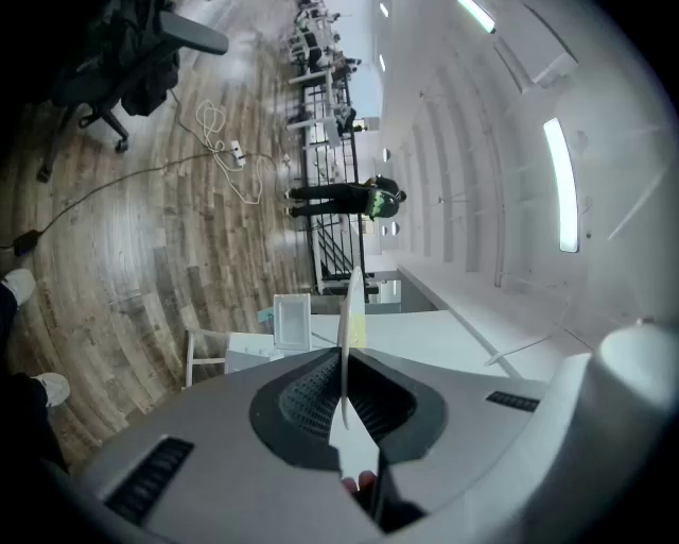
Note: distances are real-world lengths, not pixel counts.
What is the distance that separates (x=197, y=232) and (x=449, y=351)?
212.4 cm

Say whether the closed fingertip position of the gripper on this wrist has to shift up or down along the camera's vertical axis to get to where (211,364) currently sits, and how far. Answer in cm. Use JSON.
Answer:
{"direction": "down", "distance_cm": 57.2}

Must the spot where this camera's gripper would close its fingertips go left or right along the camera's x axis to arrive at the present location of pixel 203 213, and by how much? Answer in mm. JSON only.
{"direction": "left", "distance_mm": 925}

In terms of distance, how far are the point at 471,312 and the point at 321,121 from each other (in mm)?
3240

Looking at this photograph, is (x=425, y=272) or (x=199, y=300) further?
(x=425, y=272)

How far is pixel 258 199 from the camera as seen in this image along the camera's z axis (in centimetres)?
146.2

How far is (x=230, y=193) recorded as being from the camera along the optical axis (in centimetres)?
108.7

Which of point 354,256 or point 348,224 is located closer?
point 348,224

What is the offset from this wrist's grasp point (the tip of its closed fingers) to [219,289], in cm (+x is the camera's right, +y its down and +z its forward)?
(-87.7, 9.0, 87.4)

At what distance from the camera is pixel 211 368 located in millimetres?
784

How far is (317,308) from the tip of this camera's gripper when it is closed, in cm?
314.9

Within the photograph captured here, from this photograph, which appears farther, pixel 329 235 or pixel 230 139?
pixel 329 235

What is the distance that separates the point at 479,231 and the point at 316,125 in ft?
13.808

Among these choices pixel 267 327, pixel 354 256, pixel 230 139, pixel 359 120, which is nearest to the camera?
pixel 230 139

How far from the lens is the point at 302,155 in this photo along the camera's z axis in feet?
8.697

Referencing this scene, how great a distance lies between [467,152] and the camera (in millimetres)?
2548

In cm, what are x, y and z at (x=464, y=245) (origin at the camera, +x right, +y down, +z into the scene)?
(300.5, -57.5, 331.6)

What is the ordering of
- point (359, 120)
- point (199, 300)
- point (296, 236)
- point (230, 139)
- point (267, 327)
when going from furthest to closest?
point (359, 120)
point (296, 236)
point (267, 327)
point (230, 139)
point (199, 300)

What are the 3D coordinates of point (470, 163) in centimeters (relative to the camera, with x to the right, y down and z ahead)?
(290.4, -238.3, 259.5)

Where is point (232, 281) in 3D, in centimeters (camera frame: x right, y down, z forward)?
(-84.8, 9.0, 112.5)

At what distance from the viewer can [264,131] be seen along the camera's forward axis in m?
1.430

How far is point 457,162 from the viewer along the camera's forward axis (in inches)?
115.15

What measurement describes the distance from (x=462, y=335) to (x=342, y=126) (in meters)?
3.365

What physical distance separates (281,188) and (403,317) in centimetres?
228.0

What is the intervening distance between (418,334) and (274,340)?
1352mm

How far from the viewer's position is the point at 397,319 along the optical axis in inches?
71.24

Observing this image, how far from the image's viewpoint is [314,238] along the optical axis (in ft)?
9.867
